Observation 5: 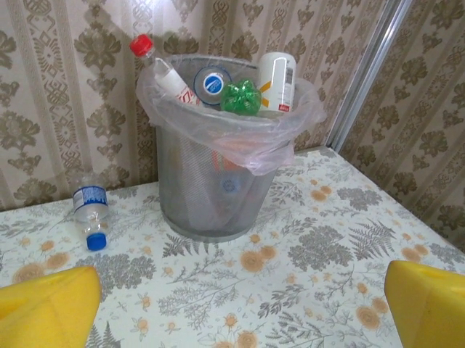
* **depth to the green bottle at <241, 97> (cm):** 40.7
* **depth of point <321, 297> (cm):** 49.9
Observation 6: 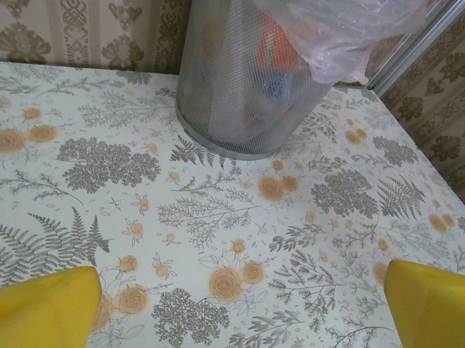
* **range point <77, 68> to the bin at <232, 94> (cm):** 28.2
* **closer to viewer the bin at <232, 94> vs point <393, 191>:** bin at <232, 94>
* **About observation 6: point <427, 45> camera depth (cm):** 71.8
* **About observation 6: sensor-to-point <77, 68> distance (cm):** 46.1
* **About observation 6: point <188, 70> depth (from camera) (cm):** 40.7
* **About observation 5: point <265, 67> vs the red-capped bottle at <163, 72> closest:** red-capped bottle at <163, 72>
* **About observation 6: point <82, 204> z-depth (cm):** 33.9
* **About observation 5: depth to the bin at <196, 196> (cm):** 47.1
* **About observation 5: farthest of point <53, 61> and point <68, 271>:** point <53, 61>
